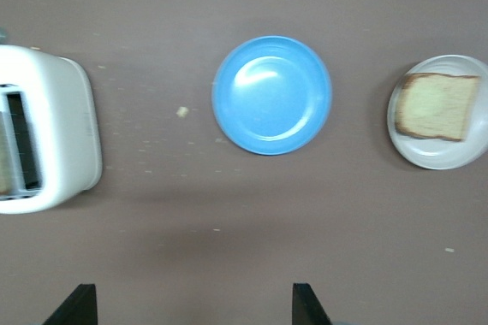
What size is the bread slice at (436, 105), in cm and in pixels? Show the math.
Real size ~ 13.1 cm
Edge pixels: (397, 101), (470, 109)
Size in pixels = sqrt((470 - 397)**2 + (109 - 101)**2) = 73 px
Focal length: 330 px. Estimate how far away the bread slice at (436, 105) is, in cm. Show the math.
Distance from the camera = focal length * real size / size in pixels = 330 * 13.1 / 73 = 59.2 cm
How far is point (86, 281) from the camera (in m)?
0.636
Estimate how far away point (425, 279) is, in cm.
65.0
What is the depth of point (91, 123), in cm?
56.0
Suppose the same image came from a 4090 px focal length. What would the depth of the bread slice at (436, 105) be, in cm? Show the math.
Distance from the camera = focal length * real size / size in pixels = 4090 * 13.1 / 73 = 734.0 cm
